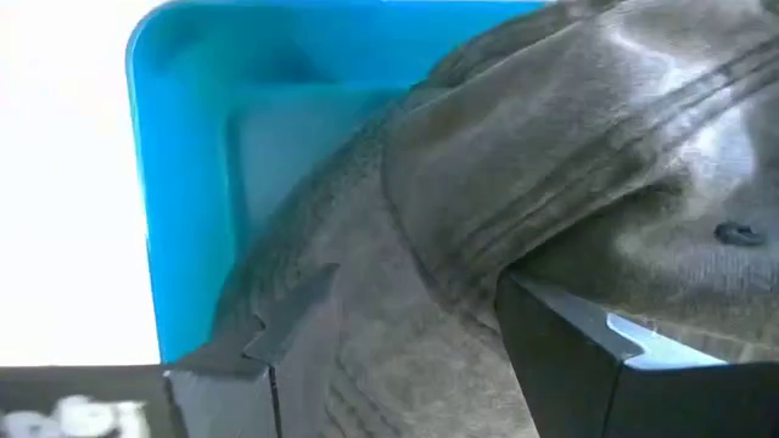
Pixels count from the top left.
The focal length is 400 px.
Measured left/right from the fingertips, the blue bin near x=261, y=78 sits 6.6 centimeters to the left.
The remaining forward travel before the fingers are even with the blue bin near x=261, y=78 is 8.3 centimeters.
